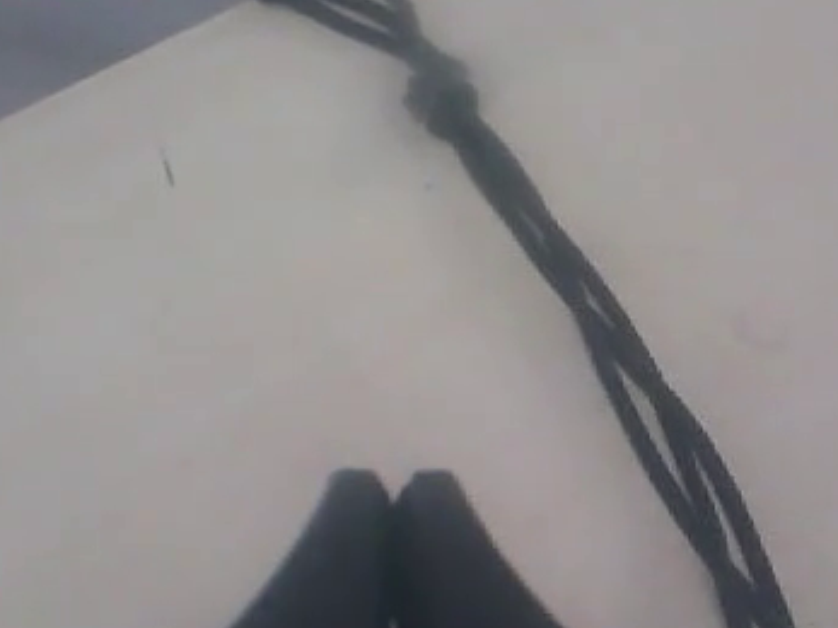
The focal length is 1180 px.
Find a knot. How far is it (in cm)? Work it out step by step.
Location: (443, 97)
Edges: (414, 114), (461, 66)
Apparent span = √((461 - 414)² + (114 - 66)²) = 67 px
True span ≈ 3.1 cm
Distance = focal length × true span / apparent span = 1180 × 3.1 / 67 = 54.6 cm
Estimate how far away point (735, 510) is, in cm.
39.0
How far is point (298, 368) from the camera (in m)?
0.461
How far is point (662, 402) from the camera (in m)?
0.417
